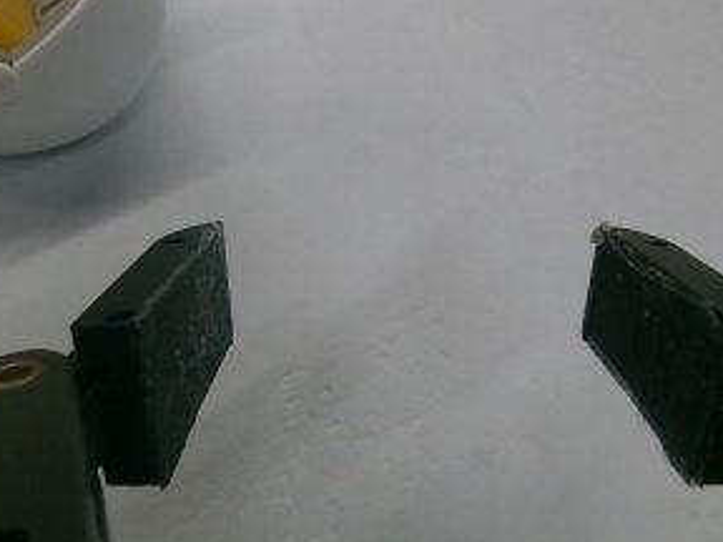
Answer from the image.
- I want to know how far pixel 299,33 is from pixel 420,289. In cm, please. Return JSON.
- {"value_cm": 10.9}
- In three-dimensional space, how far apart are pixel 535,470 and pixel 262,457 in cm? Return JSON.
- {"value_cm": 6.9}
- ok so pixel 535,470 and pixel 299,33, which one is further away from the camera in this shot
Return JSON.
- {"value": "pixel 299,33"}
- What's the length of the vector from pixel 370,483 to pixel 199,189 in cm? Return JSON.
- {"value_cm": 9.6}
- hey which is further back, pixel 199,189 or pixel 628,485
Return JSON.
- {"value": "pixel 199,189"}
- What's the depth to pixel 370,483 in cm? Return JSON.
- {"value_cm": 13.1}
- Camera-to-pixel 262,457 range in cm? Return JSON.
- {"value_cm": 13.1}
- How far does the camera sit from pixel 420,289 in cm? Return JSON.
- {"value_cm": 15.7}
